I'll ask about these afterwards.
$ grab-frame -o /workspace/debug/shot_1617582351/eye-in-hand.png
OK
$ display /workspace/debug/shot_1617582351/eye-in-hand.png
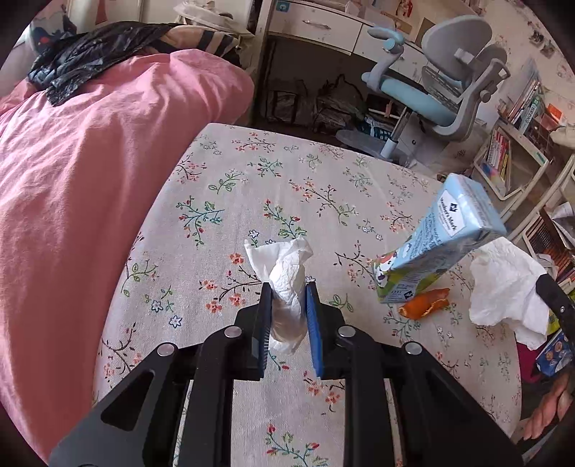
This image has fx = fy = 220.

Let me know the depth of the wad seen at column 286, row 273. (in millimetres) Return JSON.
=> {"answer_mm": 114}
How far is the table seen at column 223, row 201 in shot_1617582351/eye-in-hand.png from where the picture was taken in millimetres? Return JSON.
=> {"answer_mm": 209}
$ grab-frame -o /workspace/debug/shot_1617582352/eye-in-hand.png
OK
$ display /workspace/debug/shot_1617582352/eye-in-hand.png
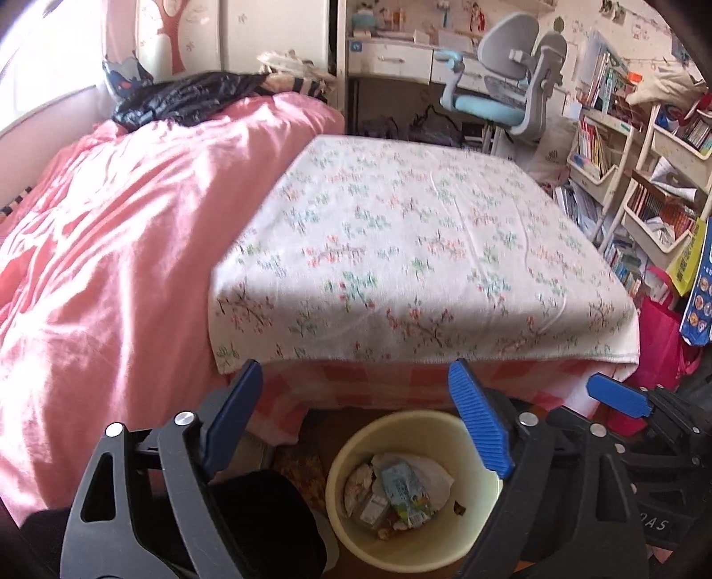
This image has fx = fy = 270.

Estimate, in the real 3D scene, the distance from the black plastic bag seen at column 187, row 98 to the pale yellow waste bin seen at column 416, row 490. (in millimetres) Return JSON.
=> {"answer_mm": 1248}
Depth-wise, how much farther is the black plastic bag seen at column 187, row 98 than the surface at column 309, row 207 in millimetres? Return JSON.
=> {"answer_mm": 319}
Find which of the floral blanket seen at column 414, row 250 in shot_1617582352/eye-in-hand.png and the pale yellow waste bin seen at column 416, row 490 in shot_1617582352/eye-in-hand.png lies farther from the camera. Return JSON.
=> {"answer": "pale yellow waste bin"}
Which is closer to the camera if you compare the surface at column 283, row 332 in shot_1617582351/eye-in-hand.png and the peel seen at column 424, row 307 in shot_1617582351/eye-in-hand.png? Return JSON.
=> {"answer": "surface at column 283, row 332 in shot_1617582351/eye-in-hand.png"}
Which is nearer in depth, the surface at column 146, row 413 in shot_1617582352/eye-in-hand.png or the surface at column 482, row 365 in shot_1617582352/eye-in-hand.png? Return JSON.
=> {"answer": "surface at column 146, row 413 in shot_1617582352/eye-in-hand.png"}
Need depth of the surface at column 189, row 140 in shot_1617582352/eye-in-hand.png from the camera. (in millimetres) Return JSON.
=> {"answer_mm": 404}
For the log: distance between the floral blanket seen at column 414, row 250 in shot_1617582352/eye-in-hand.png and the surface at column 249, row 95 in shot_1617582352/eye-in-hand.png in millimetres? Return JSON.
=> {"answer_mm": 790}
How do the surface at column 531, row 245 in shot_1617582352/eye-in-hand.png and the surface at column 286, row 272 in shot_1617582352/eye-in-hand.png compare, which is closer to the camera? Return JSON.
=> {"answer": "surface at column 286, row 272 in shot_1617582352/eye-in-hand.png"}
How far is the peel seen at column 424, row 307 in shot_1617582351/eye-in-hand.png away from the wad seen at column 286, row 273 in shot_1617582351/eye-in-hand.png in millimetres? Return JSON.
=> {"answer_mm": 148}
